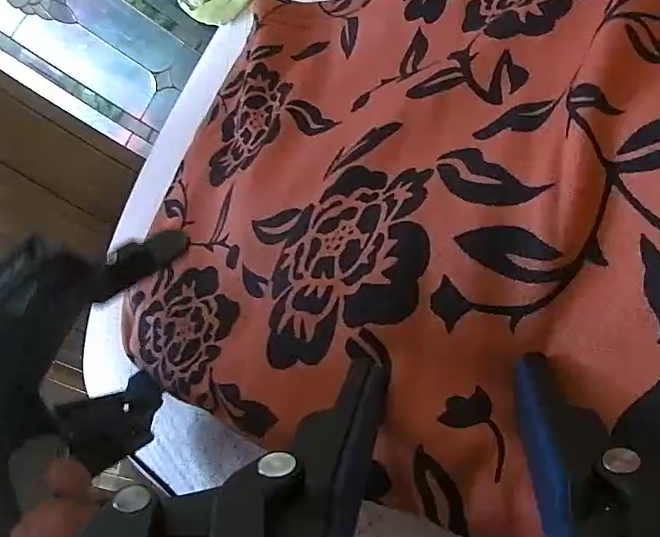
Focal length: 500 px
[request] pixel (484, 393) further from lens than pixel (78, 191)
[reply] No.
[request] hey which is further back, pixel (230, 345) or pixel (125, 57)
[reply] Pixel (125, 57).
[request] Guess how far pixel (561, 329) is from the lens. A rough figure will do. Say it as you would aloud.
[reply] Eleven centimetres.
[request] Checking: how far is pixel (552, 257) from my camera right now? A rough figure will do. Say it as you would aloud.
[reply] Eleven centimetres.
